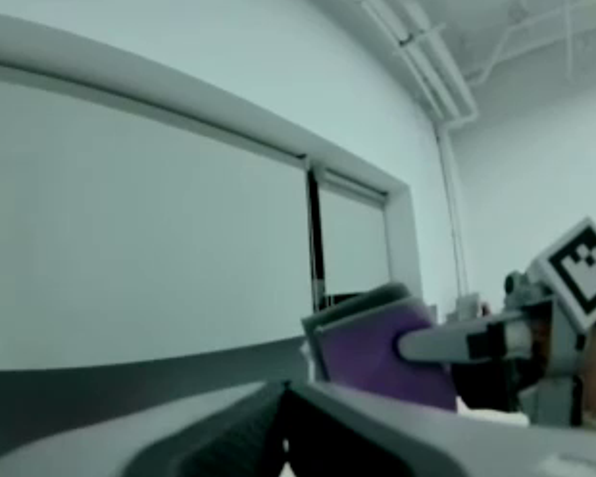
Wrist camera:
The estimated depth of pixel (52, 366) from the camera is 551 millimetres.
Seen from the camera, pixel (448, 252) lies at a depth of 2570 millimetres.
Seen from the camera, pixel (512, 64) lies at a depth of 2631 millimetres.
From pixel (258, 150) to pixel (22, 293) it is 1003 millimetres.
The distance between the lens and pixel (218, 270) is 978 millimetres.
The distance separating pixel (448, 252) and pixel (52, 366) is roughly 2858 millimetres.
